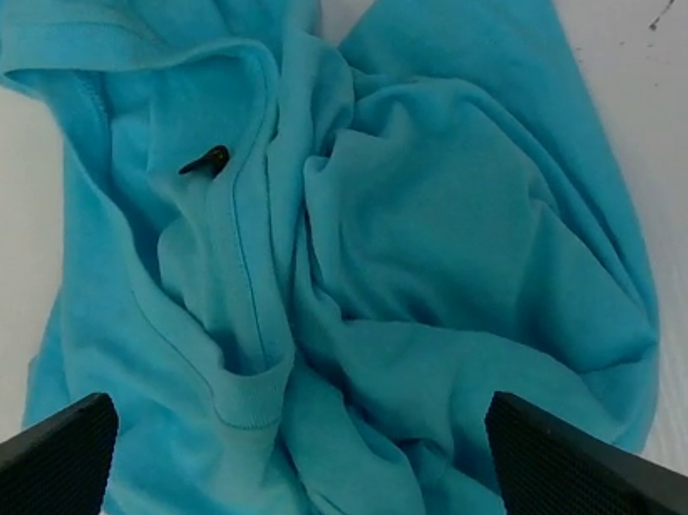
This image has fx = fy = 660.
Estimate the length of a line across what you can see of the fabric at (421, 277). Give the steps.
True size ≈ 24.3 cm
Edge pixels: (43, 347), (642, 237)
Size in the image = sqrt((642 - 43)^2 + (347 - 237)^2) = 609 px
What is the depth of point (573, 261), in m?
0.230
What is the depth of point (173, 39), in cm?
25.0
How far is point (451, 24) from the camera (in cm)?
24.9
